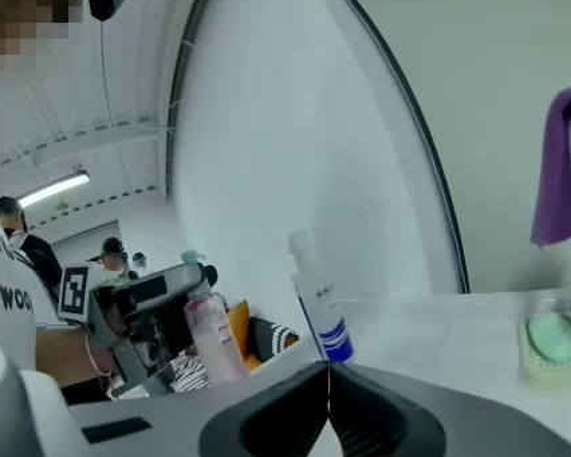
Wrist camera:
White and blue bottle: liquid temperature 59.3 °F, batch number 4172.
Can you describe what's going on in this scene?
A black-tipped gripper is in front of a white surface with a white and blue bottle standing on it. On the left, another gripper device with a square black-and-white marker is by a bottle of pinkish liquid, and a few people are in the background. A purple cloth hangs on the right, and a long light is on the ceiling.
Work out how far the held bottle at (x=212, y=334) is from the camera's viewpoint. Tell me briefly.
Maybe 19.6 cm.
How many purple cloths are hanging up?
There is one purple cloth.
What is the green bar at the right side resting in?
A pale soap dish
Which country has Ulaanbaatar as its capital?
Mongolia
Does the surface at (x=350, y=185) lie beyond 100 cm of the camera? Yes or no?
no
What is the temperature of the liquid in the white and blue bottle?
59.3 °F
